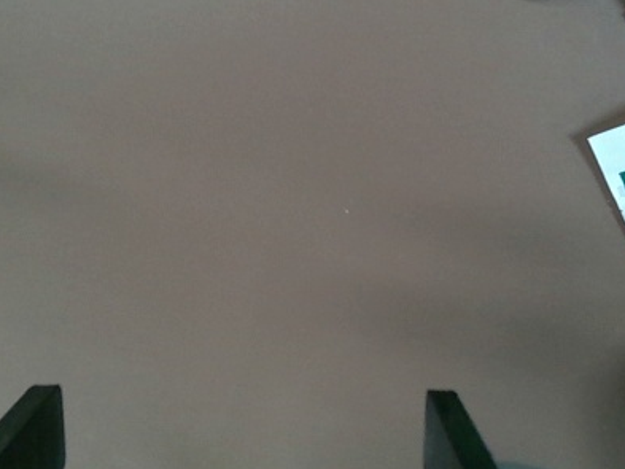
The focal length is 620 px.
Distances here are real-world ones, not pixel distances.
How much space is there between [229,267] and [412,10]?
275mm

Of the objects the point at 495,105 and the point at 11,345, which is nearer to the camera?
the point at 495,105

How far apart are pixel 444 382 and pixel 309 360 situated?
0.128 meters

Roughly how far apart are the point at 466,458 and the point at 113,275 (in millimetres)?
500

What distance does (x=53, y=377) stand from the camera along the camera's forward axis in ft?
2.004

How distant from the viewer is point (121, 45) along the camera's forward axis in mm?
505

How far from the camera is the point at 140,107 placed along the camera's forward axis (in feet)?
1.711

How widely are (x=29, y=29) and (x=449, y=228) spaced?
40.2 cm

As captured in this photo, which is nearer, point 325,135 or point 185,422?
point 325,135

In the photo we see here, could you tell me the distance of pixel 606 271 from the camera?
1.816 feet

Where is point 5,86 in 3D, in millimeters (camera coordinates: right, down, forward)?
(-269, -129, 519)

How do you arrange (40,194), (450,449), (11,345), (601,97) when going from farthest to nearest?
(11,345) → (40,194) → (601,97) → (450,449)

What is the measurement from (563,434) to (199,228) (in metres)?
0.395

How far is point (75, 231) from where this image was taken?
0.560m

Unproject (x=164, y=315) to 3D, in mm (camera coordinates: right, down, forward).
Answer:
(-140, 76, 585)

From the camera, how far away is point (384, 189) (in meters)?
0.538

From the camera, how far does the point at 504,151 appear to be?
20.58 inches

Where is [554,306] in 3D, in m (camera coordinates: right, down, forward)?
(0.216, 0.063, 0.566)

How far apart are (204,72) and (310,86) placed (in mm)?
91

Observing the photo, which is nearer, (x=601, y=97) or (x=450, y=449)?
(x=450, y=449)

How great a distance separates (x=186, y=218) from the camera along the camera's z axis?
553mm

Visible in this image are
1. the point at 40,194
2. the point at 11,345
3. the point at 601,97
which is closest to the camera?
the point at 601,97

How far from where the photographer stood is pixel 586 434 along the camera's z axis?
1.990ft
